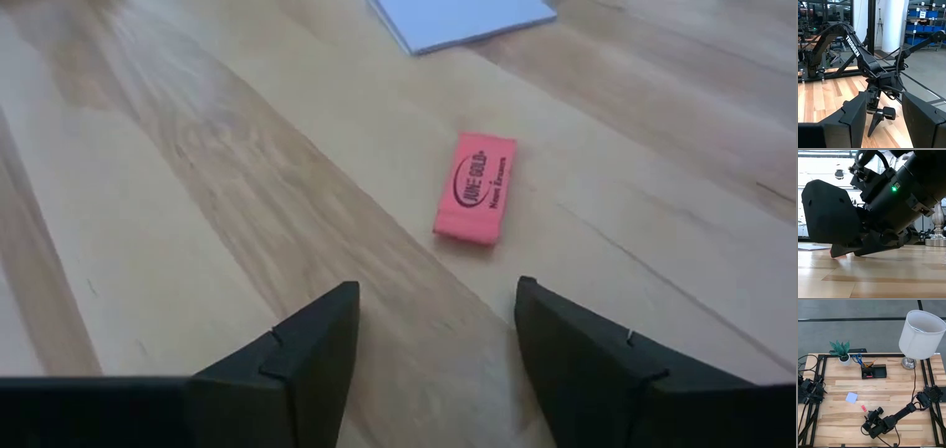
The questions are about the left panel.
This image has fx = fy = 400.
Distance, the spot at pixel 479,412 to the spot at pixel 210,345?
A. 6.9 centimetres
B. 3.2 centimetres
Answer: A
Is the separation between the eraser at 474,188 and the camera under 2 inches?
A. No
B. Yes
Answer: A
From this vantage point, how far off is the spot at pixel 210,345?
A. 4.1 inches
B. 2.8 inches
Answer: A
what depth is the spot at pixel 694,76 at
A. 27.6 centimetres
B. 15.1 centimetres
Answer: B
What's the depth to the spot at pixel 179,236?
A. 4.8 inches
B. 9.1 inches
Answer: A
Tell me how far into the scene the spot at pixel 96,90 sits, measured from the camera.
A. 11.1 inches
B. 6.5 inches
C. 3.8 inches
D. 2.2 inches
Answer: B
